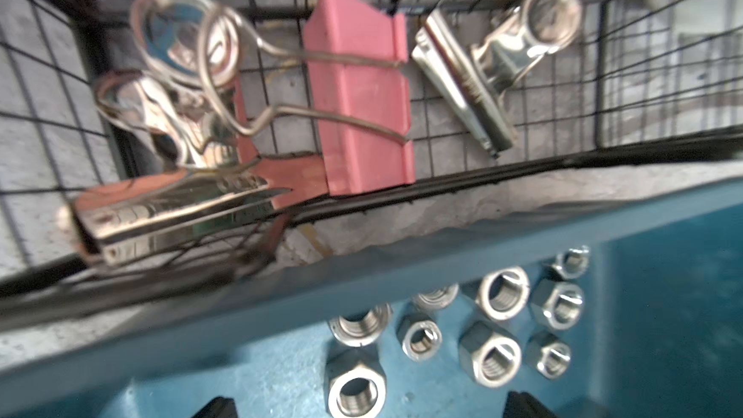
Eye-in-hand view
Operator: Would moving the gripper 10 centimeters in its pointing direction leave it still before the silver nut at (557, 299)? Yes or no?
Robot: No
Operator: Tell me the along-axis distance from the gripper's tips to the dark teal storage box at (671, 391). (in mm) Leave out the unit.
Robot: 18
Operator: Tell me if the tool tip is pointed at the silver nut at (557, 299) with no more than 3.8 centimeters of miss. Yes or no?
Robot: No
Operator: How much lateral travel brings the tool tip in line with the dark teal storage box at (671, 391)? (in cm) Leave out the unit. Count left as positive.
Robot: -12.7
